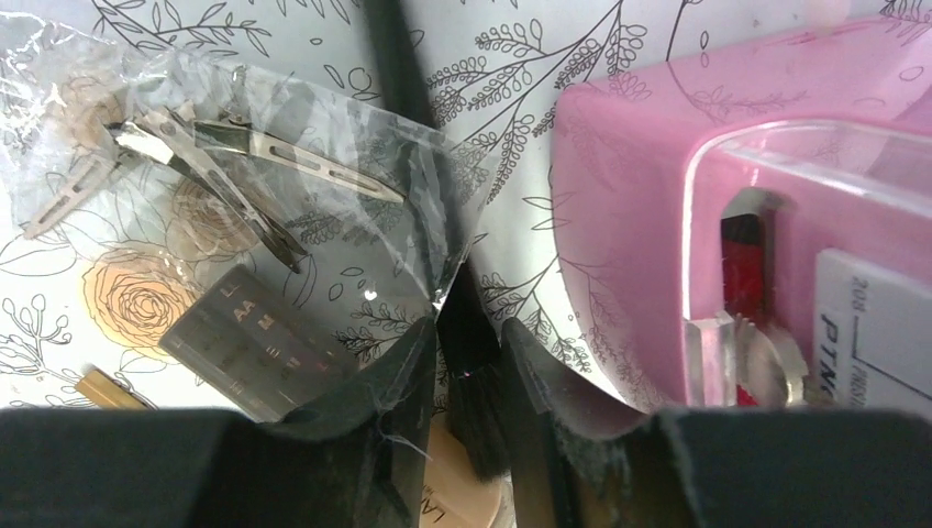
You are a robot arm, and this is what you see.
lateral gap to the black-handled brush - 0.1 cm left
